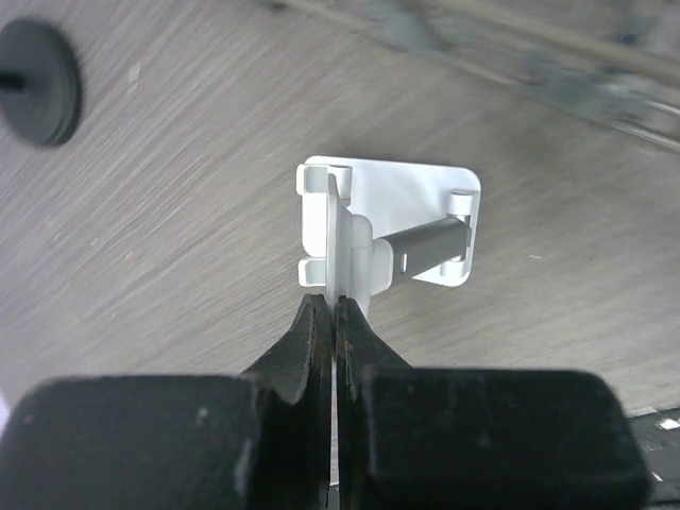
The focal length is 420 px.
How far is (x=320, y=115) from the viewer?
0.28 m

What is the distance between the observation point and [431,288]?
0.898 feet

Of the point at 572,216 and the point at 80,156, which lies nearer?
the point at 572,216

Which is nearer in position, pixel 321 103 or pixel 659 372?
pixel 659 372

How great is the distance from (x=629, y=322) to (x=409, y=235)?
0.15 metres

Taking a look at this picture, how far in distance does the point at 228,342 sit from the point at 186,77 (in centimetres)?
21.6

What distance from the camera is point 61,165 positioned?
39.7 cm

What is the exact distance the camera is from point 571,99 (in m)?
0.22

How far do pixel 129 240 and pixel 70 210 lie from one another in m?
0.08

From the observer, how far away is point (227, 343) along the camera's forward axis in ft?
1.16

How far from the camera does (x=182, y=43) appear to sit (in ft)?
1.04

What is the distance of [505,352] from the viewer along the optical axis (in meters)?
0.26

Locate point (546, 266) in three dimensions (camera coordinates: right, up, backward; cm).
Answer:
(12.1, -0.5, -24.3)

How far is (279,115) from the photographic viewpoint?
0.965 feet

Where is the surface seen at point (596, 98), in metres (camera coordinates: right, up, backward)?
(0.135, 0.084, -0.218)

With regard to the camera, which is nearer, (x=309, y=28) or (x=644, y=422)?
(x=644, y=422)

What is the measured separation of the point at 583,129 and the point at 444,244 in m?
0.10
